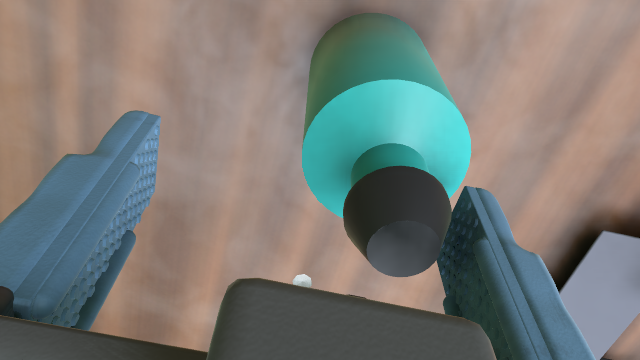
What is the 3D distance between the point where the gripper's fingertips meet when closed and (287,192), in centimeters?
13.8

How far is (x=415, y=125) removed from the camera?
16.0cm

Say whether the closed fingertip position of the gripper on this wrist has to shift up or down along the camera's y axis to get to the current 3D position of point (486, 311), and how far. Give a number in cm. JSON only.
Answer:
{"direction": "down", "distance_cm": 3.1}

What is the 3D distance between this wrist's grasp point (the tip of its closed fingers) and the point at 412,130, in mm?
39

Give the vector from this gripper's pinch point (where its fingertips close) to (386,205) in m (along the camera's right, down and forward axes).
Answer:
(0.022, 0.004, -0.025)

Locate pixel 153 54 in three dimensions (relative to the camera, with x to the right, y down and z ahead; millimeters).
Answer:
(-85, -64, 251)

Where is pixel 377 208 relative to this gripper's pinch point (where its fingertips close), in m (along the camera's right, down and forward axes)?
(0.019, 0.005, -0.025)

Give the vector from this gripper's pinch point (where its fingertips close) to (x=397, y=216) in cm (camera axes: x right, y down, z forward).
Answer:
(2.4, 0.7, -2.8)

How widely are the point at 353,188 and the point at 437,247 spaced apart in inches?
1.14

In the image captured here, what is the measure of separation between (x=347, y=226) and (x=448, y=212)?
0.096 feet

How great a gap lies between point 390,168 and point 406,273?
0.030 metres

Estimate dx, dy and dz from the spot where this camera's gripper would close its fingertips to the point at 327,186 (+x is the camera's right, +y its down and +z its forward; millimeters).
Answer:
(6, 0, 18)

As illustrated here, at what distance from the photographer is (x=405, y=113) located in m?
0.160

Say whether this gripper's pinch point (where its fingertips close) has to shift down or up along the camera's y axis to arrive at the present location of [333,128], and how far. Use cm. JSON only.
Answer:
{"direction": "up", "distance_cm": 2.0}

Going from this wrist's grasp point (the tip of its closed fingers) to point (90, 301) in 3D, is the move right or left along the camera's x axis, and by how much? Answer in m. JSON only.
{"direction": "left", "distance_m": 0.048}

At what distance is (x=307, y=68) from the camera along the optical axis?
25.4cm

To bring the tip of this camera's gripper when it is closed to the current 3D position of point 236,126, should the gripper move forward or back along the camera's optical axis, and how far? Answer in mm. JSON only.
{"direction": "forward", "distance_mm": 114}

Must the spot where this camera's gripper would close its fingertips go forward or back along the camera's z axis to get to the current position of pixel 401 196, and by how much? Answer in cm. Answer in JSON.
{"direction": "back", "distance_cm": 2.5}

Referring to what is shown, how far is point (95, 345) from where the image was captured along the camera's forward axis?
6.8 cm

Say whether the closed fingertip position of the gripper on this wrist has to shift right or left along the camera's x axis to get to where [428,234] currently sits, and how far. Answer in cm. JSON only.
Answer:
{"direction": "right", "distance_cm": 3.3}
